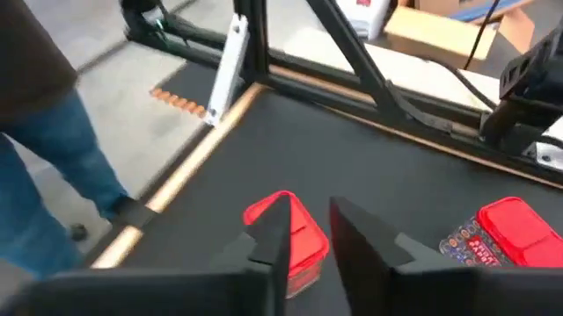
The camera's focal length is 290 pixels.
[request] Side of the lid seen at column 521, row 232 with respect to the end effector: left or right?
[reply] right
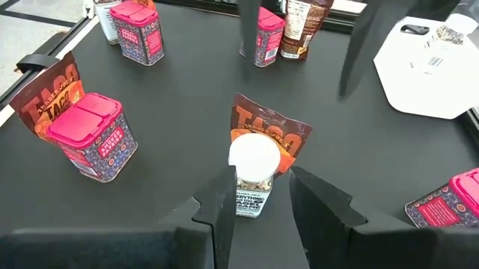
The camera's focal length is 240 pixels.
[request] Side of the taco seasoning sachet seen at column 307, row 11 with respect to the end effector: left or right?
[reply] right
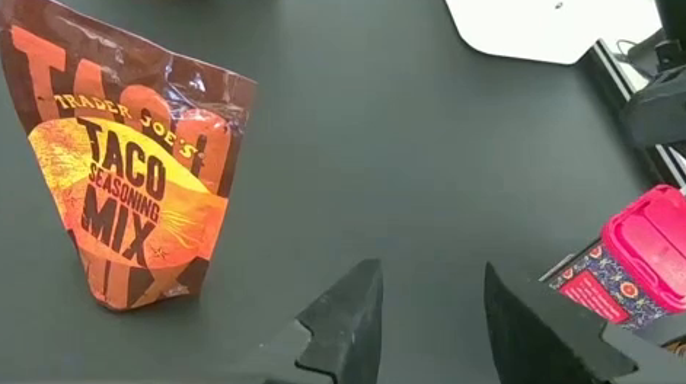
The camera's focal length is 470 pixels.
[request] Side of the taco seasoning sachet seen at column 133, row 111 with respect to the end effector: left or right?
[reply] left
